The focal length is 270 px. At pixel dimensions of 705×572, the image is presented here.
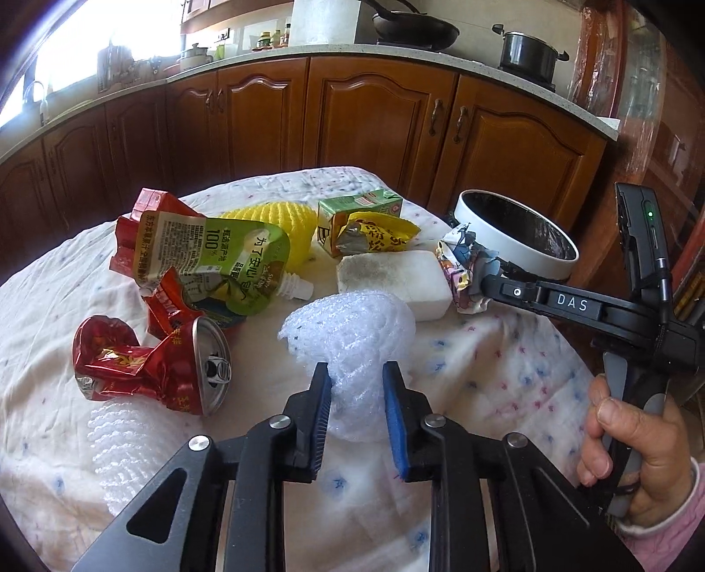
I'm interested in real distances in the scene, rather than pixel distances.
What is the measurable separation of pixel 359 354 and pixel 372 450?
6.4cm

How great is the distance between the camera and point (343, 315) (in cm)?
13.7

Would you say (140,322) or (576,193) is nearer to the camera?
(140,322)

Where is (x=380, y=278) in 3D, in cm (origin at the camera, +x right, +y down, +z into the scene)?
(1.8, -1.1, 19.6)

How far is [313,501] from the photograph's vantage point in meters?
0.115

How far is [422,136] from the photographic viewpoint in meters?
0.622

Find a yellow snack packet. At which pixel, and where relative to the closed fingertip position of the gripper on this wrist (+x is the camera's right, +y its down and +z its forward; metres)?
[379,233], offset (0.019, -0.082, 0.085)

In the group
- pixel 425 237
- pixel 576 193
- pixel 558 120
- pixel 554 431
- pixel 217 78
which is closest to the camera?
pixel 554 431

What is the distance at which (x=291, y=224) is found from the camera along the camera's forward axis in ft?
0.705

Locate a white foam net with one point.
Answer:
(353, 326)

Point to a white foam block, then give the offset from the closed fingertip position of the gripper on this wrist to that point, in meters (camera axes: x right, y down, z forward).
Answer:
(397, 282), offset (0.030, -0.043, 0.064)

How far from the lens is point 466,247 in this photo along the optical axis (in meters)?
0.193

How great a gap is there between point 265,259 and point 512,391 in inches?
7.98

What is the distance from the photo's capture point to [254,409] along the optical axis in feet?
0.502

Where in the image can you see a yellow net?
(299,229)

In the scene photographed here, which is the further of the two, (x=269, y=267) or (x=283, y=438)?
(x=269, y=267)

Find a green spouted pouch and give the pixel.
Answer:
(220,264)

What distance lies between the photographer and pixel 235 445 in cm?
7.0

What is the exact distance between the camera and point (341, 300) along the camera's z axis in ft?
0.479

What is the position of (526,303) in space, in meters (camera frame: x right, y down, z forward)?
(0.115, 0.006, 0.161)

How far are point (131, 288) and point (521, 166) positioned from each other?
0.791 meters

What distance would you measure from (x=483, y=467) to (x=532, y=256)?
28.2 centimetres

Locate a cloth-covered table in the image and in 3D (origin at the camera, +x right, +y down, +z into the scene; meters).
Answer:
[485, 352], at (0.097, 0.044, 0.187)
